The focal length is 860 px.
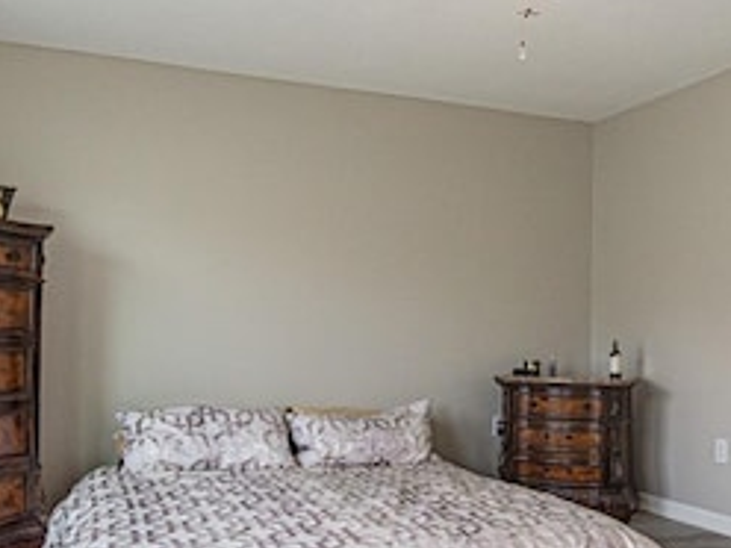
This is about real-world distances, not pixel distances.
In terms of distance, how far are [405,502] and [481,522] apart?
1.29 ft

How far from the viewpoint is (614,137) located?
5.43 m

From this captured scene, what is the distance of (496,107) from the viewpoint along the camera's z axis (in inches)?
209

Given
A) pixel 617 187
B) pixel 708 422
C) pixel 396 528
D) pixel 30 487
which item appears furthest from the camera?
pixel 617 187

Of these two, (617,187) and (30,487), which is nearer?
(30,487)

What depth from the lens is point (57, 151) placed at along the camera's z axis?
14.7ft

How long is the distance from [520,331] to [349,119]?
5.44 ft

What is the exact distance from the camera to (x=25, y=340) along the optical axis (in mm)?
3906

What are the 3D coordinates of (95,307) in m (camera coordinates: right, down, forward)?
(-1.36, 0.19, 4.47)

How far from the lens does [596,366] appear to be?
17.9 ft

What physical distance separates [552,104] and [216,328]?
2.41m

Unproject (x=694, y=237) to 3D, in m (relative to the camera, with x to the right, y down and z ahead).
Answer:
(1.84, -0.20, 4.73)

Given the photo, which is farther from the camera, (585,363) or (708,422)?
(585,363)

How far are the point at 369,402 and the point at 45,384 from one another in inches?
68.0

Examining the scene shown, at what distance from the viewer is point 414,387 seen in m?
5.03

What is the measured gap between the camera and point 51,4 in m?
3.90

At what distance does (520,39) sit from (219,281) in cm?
198

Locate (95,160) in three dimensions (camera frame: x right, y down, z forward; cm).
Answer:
(-135, -56, 452)

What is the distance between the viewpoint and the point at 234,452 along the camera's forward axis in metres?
4.08

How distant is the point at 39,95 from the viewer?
445 centimetres

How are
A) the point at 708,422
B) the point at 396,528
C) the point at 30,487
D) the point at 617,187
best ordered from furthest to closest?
the point at 617,187 > the point at 708,422 > the point at 30,487 > the point at 396,528

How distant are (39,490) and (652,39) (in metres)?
3.54

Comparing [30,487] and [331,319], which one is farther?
[331,319]
